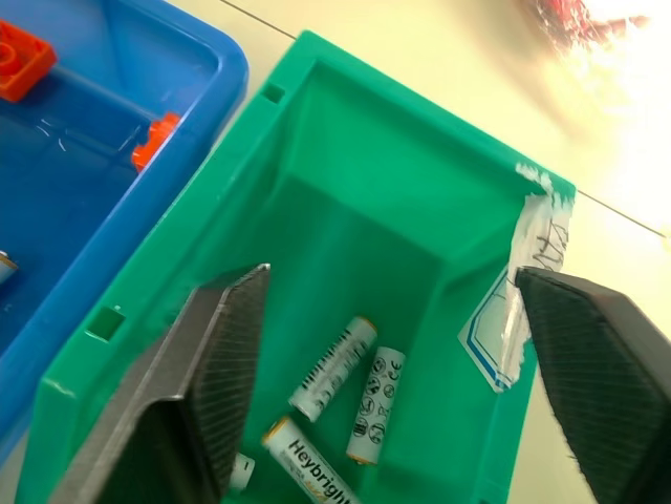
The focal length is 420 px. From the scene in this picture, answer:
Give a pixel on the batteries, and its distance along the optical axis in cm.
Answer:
(306, 459), 16.9 cm

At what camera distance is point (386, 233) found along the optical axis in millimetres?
224

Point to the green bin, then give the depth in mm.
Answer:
(347,201), 221 mm

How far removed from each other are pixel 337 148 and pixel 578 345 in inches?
5.57

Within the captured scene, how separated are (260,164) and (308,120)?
0.135ft

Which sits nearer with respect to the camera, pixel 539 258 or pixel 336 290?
pixel 539 258

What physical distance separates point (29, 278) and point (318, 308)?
0.409 feet

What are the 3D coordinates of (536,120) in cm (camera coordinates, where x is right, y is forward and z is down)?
(14.8, 29.5, -9.4)

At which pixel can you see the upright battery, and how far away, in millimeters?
[375,402], 188 millimeters

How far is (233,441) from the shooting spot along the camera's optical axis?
0.230 feet

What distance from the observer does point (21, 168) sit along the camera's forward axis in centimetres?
18.6

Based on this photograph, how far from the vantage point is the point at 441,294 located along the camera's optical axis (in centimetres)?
21.6

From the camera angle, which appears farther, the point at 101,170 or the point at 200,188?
the point at 101,170

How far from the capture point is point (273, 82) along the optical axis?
0.143 metres

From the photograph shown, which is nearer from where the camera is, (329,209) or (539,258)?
(539,258)

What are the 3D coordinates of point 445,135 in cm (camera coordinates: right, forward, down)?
(4.4, 15.8, -4.4)

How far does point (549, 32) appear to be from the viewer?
300 mm

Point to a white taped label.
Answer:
[514, 293]

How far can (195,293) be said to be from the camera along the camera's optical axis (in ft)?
0.246

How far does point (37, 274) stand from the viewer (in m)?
0.171

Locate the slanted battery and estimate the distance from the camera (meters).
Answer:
[331,368], 0.187 meters

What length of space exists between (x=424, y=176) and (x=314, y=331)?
0.089 m
